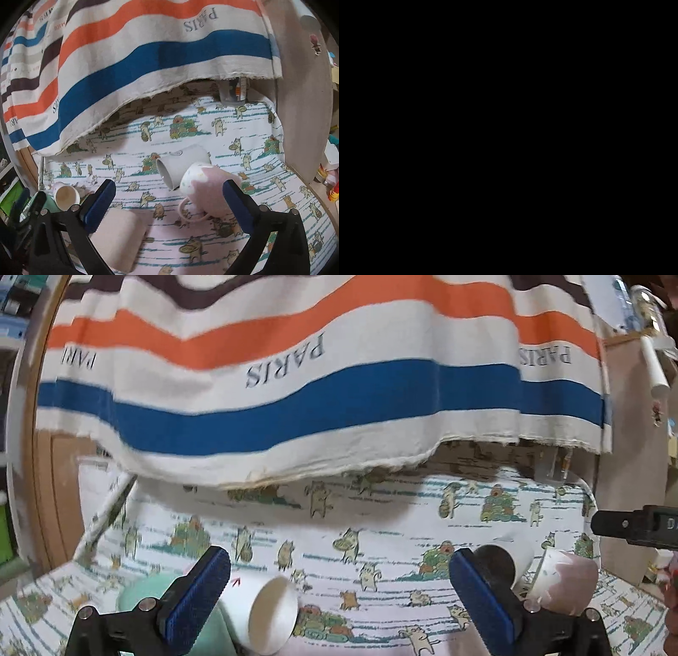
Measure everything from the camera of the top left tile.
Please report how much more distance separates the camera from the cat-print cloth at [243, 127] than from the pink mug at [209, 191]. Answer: roughly 135 millimeters
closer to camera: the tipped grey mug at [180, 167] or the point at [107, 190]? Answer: the point at [107, 190]
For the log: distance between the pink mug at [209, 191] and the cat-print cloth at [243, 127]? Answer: roughly 234 millimeters
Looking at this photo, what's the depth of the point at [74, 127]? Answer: roughly 241 millimeters
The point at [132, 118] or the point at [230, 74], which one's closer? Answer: the point at [230, 74]
